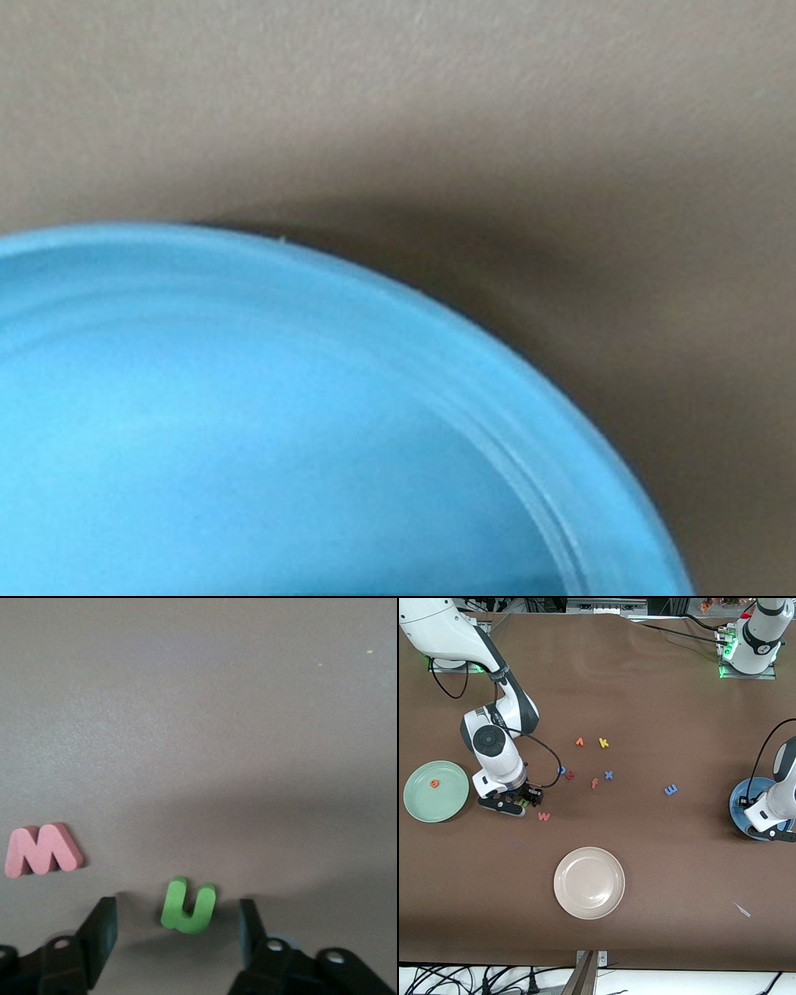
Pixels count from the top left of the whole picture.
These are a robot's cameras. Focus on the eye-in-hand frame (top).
- For this image, determine the depth of the spot at x=425, y=258.
- That's 17.1cm.
- Under 40cm from the camera, the spot at x=285, y=326? Yes or no?
- yes
- Please tell me the depth of the spot at x=123, y=22 as seen from the camera.
- 16.6cm from the camera.
- Range to the spot at x=120, y=412?
- Approximately 17.5cm.
- The spot at x=285, y=326 from the spot at x=123, y=22, distance?
- roughly 5.8cm
- The spot at x=675, y=260 — depth?
- 16.9cm or so.
